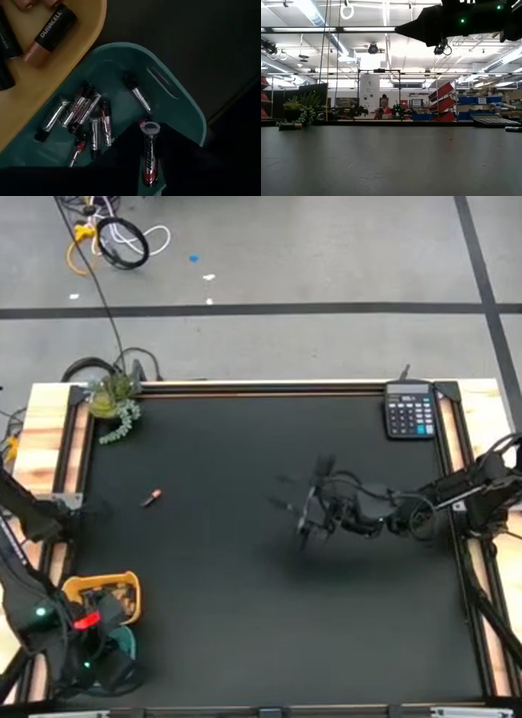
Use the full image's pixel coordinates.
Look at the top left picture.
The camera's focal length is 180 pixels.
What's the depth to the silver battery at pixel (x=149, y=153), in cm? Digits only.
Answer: 9.2
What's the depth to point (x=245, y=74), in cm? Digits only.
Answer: 22.4
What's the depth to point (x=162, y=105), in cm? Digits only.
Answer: 16.7
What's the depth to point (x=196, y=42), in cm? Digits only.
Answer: 18.7
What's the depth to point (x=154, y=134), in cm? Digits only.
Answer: 9.1
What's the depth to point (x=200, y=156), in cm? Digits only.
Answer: 6.4
